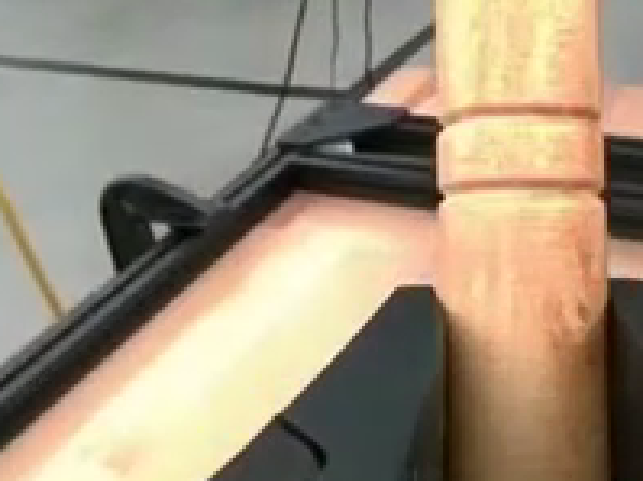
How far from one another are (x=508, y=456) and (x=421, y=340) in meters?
0.014

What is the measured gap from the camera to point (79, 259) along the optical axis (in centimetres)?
239.8

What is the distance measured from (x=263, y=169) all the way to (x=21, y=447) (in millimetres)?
218

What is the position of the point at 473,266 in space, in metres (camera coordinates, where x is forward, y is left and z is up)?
(0.098, -0.014, -0.002)

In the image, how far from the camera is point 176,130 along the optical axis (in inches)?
116.02

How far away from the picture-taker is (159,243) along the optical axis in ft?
1.837

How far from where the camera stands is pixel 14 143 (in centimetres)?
304.2

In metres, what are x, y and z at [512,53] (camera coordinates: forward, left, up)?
(0.098, -0.018, 0.018)

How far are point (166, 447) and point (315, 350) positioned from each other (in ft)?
0.263

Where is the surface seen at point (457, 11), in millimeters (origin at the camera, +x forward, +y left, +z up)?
(101, -14, 23)

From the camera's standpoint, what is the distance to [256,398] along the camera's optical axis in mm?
467

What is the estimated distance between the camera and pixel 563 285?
96mm

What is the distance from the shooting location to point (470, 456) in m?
0.096

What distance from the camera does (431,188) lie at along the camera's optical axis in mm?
571

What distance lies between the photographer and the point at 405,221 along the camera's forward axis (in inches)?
22.58

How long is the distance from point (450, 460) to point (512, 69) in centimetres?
3.7

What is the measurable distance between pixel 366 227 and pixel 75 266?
1.884 meters
